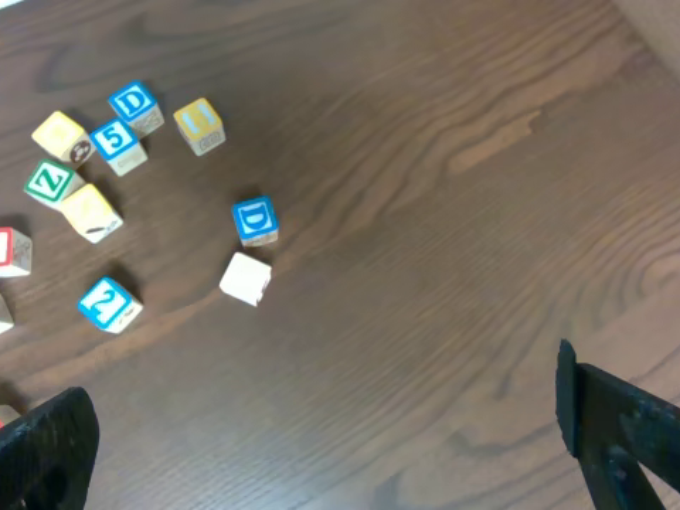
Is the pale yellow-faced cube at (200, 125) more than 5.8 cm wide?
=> No
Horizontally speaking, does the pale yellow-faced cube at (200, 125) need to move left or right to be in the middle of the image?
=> Right
